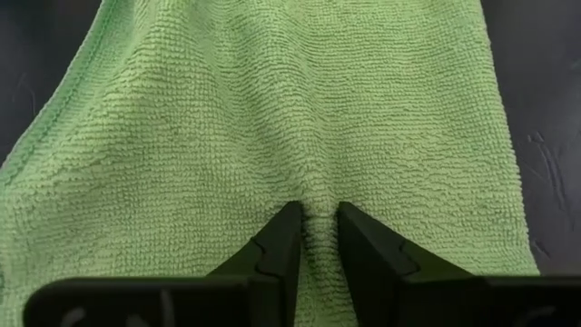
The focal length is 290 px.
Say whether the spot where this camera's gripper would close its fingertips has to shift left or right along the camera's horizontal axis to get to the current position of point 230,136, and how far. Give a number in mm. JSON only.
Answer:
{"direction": "left", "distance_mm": 36}

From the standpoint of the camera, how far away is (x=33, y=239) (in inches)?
4.17

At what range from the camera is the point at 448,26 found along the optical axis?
13.2 cm

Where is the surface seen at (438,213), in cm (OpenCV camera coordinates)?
(5.7, 1.9, 11.5)

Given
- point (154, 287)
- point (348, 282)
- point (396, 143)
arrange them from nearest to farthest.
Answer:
1. point (154, 287)
2. point (348, 282)
3. point (396, 143)

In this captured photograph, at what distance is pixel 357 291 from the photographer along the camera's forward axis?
85 millimetres

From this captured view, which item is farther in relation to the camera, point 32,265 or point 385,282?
point 32,265

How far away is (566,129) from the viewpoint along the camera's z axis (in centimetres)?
12.7

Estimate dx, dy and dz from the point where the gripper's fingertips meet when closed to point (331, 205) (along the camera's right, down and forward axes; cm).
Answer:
(0.5, -0.4, 0.1)

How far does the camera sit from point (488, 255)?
0.11 meters

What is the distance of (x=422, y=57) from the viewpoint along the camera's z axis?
5.22 inches

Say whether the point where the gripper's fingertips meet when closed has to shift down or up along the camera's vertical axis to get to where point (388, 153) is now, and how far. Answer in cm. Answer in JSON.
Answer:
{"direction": "up", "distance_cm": 2.4}

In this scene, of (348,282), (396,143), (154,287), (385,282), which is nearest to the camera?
(154,287)

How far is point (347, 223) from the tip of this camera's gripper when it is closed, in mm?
19

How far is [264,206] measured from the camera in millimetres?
113

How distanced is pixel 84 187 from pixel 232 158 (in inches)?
2.20

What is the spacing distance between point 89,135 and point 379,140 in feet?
0.37

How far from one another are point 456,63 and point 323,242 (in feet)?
0.32

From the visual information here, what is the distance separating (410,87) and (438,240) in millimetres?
66

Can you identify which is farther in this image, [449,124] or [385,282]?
[449,124]

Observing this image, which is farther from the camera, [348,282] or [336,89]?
[336,89]

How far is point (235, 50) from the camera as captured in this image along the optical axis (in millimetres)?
131

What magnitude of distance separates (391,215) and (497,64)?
0.09 meters

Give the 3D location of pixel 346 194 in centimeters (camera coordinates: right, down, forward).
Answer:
(2.1, 1.1, 11.6)

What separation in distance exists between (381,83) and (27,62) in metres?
0.15

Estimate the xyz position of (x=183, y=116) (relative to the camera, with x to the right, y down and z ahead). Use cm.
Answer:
(-4.4, -2.0, 11.8)

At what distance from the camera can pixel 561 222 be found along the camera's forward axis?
0.12 m
